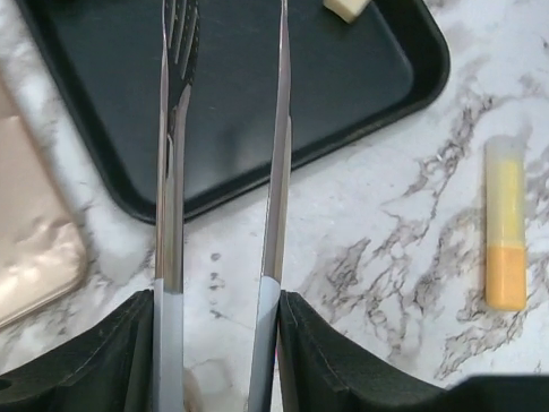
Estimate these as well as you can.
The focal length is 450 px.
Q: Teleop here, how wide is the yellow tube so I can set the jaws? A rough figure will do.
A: 2 cm
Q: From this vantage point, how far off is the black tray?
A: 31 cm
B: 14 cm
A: A
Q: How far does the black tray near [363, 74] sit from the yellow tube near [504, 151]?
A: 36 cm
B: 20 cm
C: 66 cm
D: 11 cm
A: D
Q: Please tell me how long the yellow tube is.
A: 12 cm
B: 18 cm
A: A
